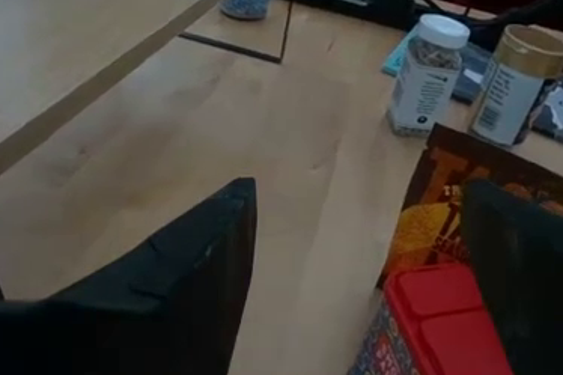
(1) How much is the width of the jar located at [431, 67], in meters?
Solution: 0.05 m
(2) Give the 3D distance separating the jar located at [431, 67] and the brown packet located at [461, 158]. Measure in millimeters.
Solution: 189 mm
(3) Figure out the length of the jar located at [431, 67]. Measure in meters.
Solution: 0.11 m
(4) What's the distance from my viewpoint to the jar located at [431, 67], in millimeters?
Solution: 421 mm
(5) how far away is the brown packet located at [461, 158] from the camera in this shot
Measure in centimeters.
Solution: 25 cm
